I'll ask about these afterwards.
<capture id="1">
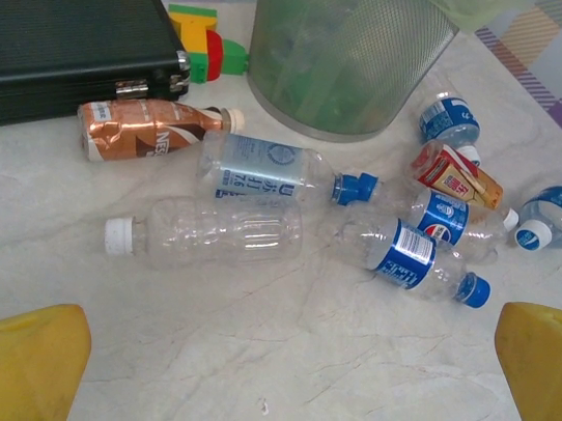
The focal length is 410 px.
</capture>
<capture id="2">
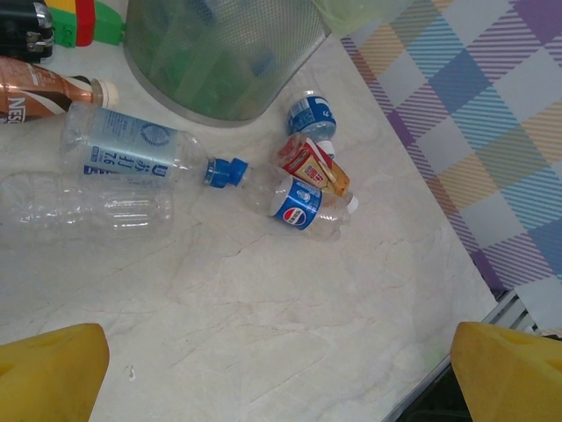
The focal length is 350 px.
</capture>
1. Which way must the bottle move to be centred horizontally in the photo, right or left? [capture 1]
right
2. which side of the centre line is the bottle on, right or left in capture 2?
left
